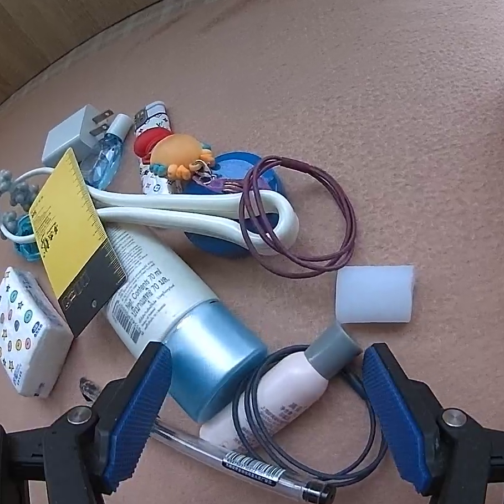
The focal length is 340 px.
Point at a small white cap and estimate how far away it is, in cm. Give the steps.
Location: (367, 293)
Opposite edges: (374, 265), (375, 322)
Size in the image = √((375 - 374)² + (322 - 265)²) = 57 px
True size ≈ 2.1 cm
Distance from the camera = focal length · true size / size in the image = 340 · 2.1 / 57 = 12.5 cm
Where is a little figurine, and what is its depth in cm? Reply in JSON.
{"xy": [176, 157], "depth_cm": 14.9}
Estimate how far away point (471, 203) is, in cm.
12.4
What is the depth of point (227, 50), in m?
0.20
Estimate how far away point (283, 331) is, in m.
0.14
